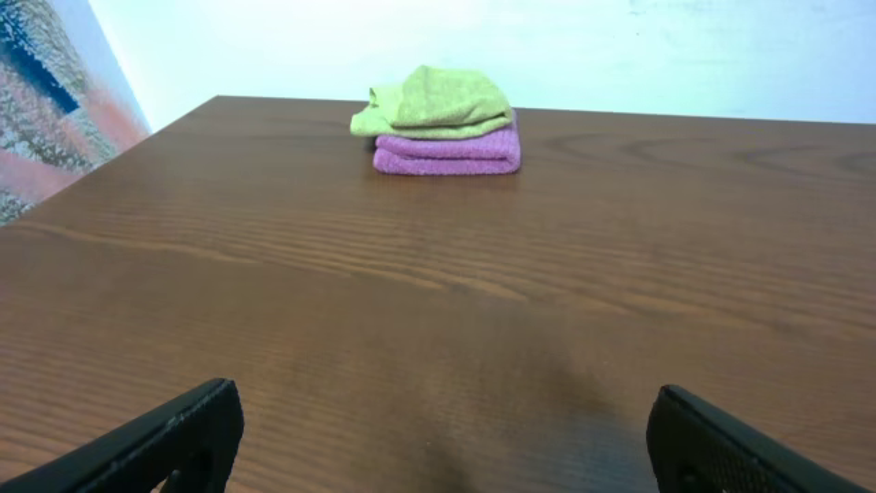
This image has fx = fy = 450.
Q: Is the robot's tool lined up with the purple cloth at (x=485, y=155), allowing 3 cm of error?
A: nope
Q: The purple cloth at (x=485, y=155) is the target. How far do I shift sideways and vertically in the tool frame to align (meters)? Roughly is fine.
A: Right 0.04 m and down 0.04 m.
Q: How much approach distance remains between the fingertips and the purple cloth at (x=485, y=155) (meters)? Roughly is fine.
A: About 0.37 m.
